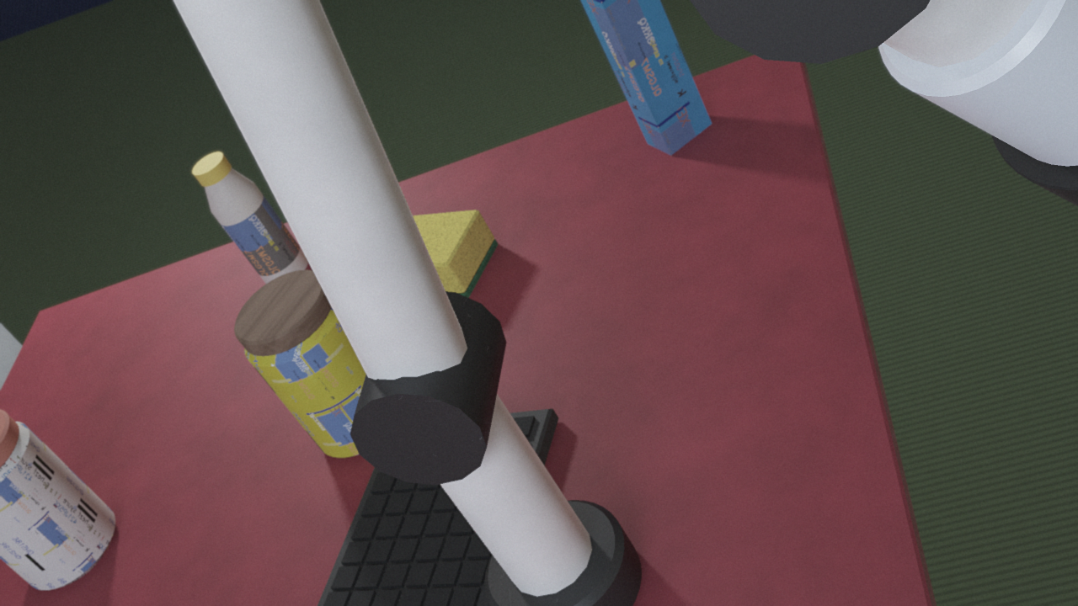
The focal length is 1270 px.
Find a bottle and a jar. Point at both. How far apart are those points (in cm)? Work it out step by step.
Bottle: pixel (248, 219), depth ≈ 108.9 cm
Jar: pixel (304, 357), depth ≈ 85.0 cm
Offset across the image ≈ 14.2 cm
Depth offset = 108.9 - 85.0 = 23.9 cm
Total distance = sqrt(offset across the image^2 + depth offset^2) = sqrt(14.2^2 + 23.9^2) = 27.8 cm
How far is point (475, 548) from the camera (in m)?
0.777
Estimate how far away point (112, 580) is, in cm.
93.3
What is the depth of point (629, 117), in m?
1.092
